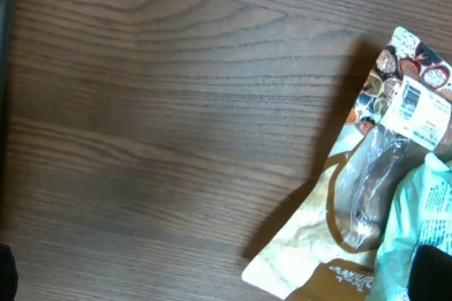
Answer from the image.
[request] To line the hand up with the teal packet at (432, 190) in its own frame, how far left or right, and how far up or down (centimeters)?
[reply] In the gripper's own frame, pointing the fingers straight at the teal packet at (432, 190) calls for a shift of 15.9 centimeters to the right and 7.9 centimeters down.
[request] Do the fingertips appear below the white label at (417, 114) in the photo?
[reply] Yes.
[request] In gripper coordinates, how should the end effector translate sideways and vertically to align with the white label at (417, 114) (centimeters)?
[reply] It's 15.1 centimeters to the right and 3.4 centimeters down in the gripper's frame.
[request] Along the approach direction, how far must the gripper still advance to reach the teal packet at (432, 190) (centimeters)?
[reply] 14.8 centimeters ahead.
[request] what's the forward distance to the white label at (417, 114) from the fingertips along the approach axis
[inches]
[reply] Approx. 7.0 inches.
